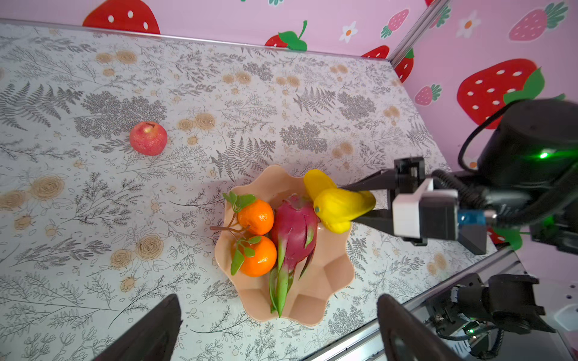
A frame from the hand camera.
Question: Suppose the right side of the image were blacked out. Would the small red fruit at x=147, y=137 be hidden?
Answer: no

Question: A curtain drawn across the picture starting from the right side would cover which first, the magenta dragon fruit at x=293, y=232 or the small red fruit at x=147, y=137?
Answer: the magenta dragon fruit

